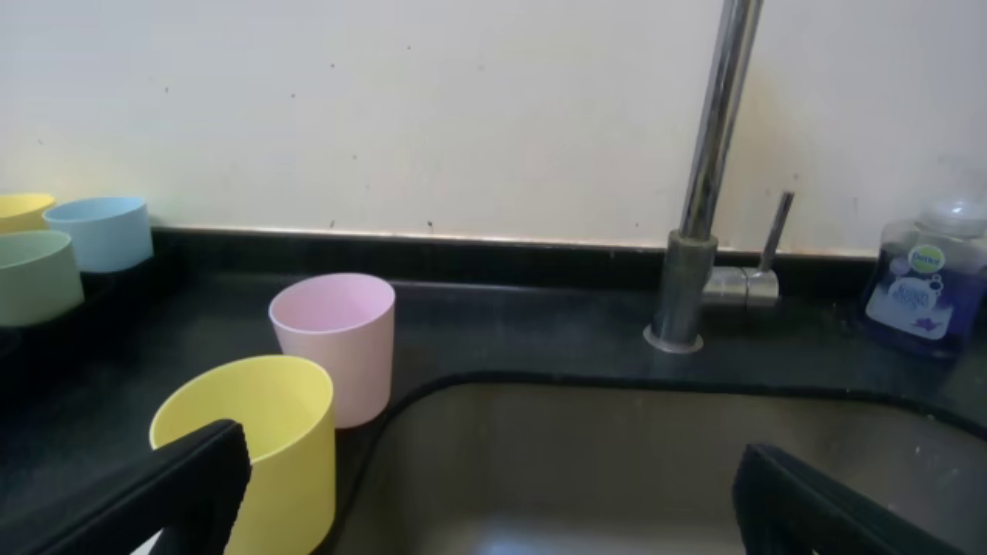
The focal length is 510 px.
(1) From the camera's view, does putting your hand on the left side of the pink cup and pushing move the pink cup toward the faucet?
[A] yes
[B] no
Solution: A
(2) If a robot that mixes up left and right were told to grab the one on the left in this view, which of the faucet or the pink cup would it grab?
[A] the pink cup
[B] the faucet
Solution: B
